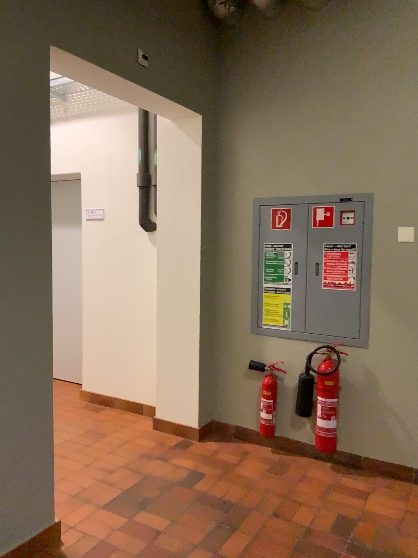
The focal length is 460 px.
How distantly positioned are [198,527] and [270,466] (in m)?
0.77

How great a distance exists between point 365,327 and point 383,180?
90cm

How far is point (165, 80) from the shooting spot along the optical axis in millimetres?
2812

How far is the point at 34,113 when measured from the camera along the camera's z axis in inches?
79.1

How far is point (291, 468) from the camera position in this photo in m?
2.91

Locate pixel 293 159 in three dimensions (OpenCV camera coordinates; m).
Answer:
(0.57, -0.76, 3.08)

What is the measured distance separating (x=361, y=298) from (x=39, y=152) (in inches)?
79.8

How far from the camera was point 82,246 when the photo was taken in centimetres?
416

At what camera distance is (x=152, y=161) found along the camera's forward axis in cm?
344

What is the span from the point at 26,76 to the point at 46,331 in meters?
1.10

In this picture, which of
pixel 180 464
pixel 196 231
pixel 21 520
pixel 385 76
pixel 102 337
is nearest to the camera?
pixel 21 520

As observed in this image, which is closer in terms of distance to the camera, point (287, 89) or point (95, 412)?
point (287, 89)

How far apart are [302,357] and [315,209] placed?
0.99 m

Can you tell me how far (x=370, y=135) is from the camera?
281cm

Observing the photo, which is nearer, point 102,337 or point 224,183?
point 224,183

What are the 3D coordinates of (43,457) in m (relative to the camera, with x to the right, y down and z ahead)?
(-0.76, 0.85, 2.13)

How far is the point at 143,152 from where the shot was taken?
343 cm

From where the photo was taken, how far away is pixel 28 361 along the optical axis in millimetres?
2020

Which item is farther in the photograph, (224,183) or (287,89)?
(224,183)

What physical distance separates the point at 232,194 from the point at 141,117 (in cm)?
87

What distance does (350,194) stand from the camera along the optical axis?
290cm

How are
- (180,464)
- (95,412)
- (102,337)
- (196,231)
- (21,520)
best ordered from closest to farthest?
1. (21,520)
2. (180,464)
3. (196,231)
4. (95,412)
5. (102,337)

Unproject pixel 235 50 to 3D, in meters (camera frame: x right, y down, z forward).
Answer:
(0.19, -1.57, 3.26)
